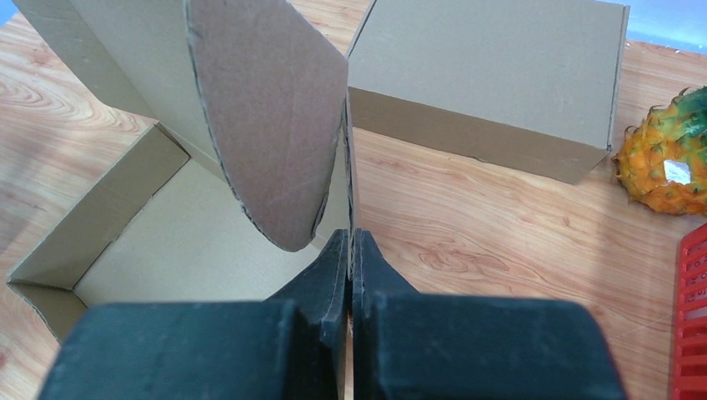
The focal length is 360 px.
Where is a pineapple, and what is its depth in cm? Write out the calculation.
Location: (661, 157)
Endpoints: (659, 107), (659, 212)
Span in the image = 212 - 107 = 105 px
Physical span ≈ 9.2 cm
Depth = focal length × physical span / span in the image = 360 × 9.2 / 105 = 31.5 cm
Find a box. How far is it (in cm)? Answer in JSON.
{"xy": [484, 77], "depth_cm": 34.5}
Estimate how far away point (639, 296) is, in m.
0.31
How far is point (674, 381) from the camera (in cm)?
27.9
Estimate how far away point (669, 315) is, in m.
0.31
